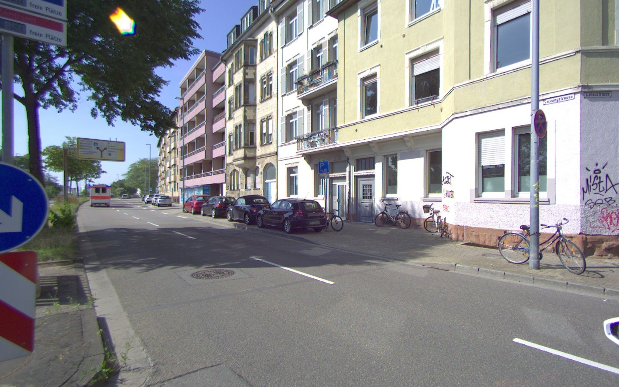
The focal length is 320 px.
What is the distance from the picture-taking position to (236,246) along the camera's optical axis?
956 centimetres

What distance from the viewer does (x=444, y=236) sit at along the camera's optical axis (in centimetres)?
1109

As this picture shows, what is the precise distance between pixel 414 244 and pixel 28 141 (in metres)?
14.4

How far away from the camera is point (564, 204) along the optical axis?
27.3ft

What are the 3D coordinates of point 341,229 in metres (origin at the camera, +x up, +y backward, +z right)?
(-1.40, -13.66, 1.29)

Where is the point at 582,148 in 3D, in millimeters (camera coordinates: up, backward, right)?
(1169, -8132, 6933)

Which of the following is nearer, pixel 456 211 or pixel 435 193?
pixel 456 211

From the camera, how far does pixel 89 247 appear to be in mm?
9152

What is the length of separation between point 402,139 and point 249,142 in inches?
624

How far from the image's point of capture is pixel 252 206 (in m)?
16.7

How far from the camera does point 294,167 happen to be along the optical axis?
24.4 meters

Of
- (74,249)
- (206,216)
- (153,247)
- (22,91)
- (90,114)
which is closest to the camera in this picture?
(74,249)

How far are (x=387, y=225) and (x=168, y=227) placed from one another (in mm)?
10179

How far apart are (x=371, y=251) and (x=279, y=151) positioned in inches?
603

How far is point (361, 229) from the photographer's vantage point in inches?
529

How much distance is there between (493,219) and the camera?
9.75 meters

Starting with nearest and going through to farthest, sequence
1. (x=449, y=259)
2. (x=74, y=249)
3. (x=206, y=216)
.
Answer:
1. (x=449, y=259)
2. (x=74, y=249)
3. (x=206, y=216)

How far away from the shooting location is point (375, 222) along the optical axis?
49.2 feet

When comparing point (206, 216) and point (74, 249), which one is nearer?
point (74, 249)

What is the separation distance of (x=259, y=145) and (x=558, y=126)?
2088cm

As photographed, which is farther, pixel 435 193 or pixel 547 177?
pixel 435 193

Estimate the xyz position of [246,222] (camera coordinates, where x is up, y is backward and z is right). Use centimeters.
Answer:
(-132, -1674, -345)

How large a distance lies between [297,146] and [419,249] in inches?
551
